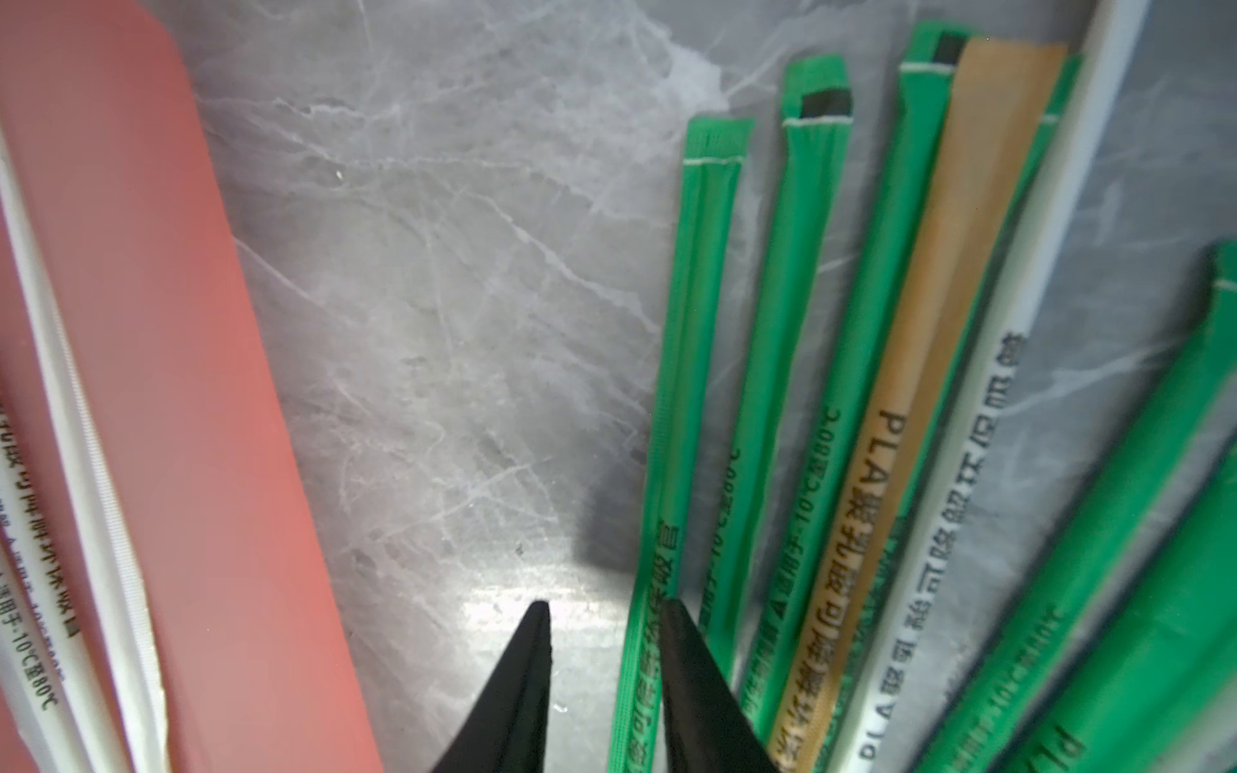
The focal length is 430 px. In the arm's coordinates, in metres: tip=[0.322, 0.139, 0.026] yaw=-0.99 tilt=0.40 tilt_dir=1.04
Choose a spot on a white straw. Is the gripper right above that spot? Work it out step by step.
White straw: pixel (1011, 312)
Spot straight below the gripper: (619, 589)
Error right in the picture ≈ 0.079 m
Error up in the picture ≈ 0.064 m
Picture right, in the arm's axes = (cos(yaw), sin(yaw)) = (cos(-0.99), sin(-0.99)) = (0.549, -0.836)
Picture up, in the arm's axes = (-sin(yaw), cos(yaw)) = (0.836, 0.549)
Move = error right × picture right + error up × picture up = 0.079 × (0.549, -0.836) + 0.064 × (0.836, 0.549) = (0.097, -0.031) m
New position = tip + move = (0.322, 0.139) + (0.097, -0.031) = (0.419, 0.108) m
Length of the move = √(0.097² + (-0.031)²) = 0.102 m
Lined up (within 0.02 m)? 0.102 ≥ 0.02, so no
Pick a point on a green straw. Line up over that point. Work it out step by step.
Green straw: pixel (715, 151)
Spot straight below the gripper: (619, 589)
Error right in the picture ≈ 0.020 m
Error up in the picture ≈ 0.096 m
Picture right, in the arm's axes = (cos(yaw), sin(yaw)) = (cos(-0.99), sin(-0.99)) = (0.549, -0.836)
Picture up, in the arm's axes = (-sin(yaw), cos(yaw)) = (0.836, 0.549)
Move = error right × picture right + error up × picture up = 0.020 × (0.549, -0.836) + 0.096 × (0.836, 0.549) = (0.091, 0.036) m
New position = tip + move = (0.322, 0.139) + (0.091, 0.036) = (0.413, 0.175) m
Length of the move = √(0.091² + 0.036²) = 0.098 m
Already lined up (within 0.02 m)? 0.098 ≥ 0.02, so no
